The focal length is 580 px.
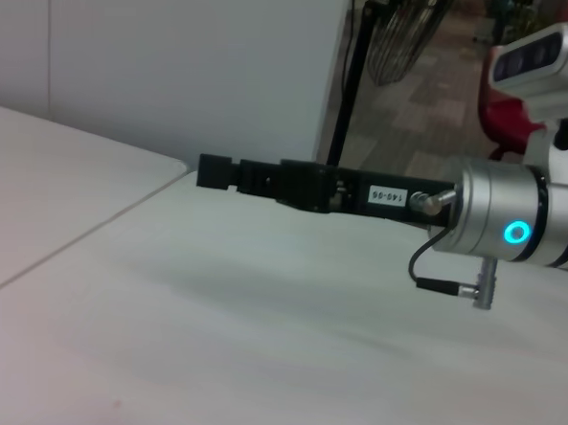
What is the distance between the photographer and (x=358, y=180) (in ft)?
1.189

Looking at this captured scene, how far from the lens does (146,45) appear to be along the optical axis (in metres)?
0.789

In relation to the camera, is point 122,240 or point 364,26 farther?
point 364,26

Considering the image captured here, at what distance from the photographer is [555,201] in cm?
33.7

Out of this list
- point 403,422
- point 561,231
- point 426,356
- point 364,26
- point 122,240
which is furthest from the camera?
point 364,26

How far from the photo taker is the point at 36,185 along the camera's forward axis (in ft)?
2.075

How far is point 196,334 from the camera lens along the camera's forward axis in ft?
1.471

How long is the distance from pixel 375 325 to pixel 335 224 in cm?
19.0

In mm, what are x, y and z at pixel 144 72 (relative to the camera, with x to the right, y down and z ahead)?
(-192, -193, 806)

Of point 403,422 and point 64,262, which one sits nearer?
point 403,422

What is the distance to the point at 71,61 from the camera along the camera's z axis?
0.820 meters

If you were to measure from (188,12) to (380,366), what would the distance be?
20.70 inches

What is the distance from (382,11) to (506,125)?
0.503m

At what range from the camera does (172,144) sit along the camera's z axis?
841 mm

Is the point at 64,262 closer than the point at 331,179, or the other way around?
the point at 331,179

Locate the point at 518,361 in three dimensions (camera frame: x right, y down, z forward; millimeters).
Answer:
(194, 123, 487)

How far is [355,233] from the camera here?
0.656 m

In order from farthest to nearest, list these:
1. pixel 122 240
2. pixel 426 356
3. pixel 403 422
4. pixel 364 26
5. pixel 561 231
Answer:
pixel 364 26 > pixel 122 240 > pixel 426 356 > pixel 403 422 > pixel 561 231

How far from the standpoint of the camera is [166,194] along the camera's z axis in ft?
2.185

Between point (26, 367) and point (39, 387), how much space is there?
0.072ft

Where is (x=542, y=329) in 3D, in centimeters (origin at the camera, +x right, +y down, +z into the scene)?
(23.6, 10.7, 53.8)

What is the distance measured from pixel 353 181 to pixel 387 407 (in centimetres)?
16.6

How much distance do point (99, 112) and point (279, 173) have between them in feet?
1.793
